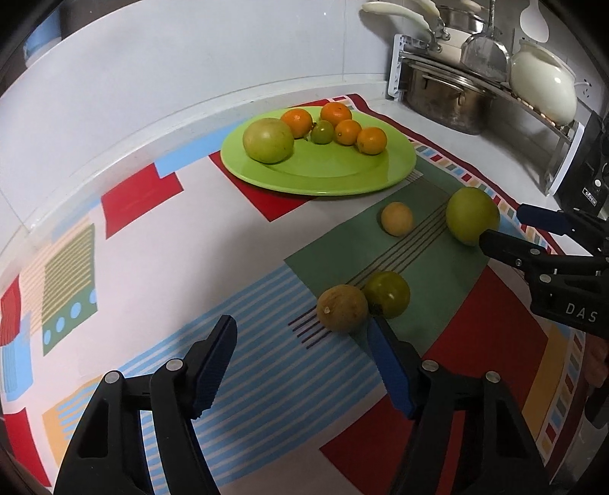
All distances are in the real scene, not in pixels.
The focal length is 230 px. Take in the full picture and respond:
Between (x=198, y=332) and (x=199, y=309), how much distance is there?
0.053ft

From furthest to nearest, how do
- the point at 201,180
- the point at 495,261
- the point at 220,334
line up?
1. the point at 201,180
2. the point at 495,261
3. the point at 220,334

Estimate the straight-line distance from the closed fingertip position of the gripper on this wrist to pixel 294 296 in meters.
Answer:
0.021

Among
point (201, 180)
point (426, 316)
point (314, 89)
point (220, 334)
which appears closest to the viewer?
point (220, 334)

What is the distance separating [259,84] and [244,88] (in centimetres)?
2.4

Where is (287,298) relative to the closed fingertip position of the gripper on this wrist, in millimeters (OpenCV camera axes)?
(-9, -10, 16)

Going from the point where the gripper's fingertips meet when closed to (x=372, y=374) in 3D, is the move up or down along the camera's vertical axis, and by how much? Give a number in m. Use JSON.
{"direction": "down", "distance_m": 0.031}

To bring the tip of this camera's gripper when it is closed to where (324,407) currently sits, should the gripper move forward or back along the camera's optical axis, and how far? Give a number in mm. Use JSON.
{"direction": "back", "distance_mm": 23}

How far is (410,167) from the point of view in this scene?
7.95 inches

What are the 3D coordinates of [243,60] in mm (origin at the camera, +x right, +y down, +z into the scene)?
(-81, -274, 230)

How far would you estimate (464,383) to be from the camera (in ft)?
0.203

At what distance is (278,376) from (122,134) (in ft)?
1.051

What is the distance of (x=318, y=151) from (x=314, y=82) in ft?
0.638

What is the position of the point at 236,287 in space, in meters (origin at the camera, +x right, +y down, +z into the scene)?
(-0.044, 0.019, 0.152)

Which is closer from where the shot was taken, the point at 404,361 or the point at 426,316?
the point at 404,361

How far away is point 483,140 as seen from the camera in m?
0.329

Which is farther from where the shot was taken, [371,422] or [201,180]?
[201,180]

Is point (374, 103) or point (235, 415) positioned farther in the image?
point (374, 103)

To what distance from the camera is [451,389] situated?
0.185 ft

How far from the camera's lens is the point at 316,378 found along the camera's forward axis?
11.7 cm

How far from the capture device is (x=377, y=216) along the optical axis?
0.613 ft

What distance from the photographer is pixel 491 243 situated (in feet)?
0.388

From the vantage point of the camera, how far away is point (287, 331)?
134 mm

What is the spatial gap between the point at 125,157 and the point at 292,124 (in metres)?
0.216

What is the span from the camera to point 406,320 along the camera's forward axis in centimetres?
13.4

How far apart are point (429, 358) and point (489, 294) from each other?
81 millimetres

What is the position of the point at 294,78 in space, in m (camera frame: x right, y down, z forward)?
(-0.013, -0.290, 0.296)
